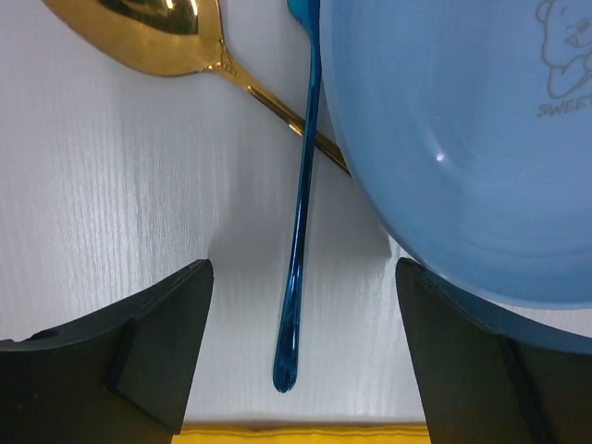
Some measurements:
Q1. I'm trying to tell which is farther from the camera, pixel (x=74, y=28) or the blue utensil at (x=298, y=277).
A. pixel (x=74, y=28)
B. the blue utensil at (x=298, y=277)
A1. B

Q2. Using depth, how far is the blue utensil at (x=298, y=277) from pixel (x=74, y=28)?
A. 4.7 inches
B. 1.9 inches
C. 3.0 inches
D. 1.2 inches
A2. A

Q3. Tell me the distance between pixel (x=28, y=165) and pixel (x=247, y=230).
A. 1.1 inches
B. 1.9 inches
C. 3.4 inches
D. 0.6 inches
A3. C

